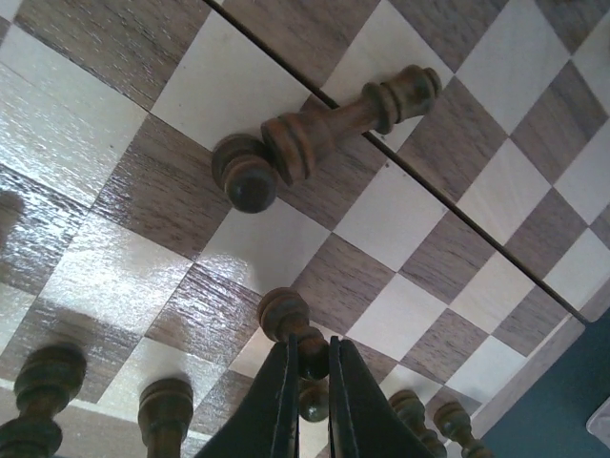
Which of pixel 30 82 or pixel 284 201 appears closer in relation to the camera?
pixel 30 82

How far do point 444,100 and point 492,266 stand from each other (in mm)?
68

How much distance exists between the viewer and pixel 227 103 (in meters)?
0.094

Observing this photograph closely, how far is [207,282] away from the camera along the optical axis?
0.113 metres

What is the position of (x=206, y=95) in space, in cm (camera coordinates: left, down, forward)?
(2.4, -3.3, 9.2)

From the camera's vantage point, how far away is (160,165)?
96 mm

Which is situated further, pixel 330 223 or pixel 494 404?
pixel 494 404

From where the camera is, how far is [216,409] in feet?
0.439

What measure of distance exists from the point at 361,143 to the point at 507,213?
0.065 m

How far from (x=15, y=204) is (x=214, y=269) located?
0.052m

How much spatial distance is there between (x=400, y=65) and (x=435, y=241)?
5.9cm

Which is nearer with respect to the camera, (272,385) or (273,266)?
(272,385)

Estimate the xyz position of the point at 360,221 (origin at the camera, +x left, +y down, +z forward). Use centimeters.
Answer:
(-1.9, -0.3, 11.8)

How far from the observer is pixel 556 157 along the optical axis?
5.10 inches

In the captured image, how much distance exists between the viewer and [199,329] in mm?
119

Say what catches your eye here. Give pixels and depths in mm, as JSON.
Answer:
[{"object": "upright dark pawn", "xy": [245, 176], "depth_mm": 76}]

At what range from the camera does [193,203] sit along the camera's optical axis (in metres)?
0.102

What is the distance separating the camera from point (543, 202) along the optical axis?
136 millimetres
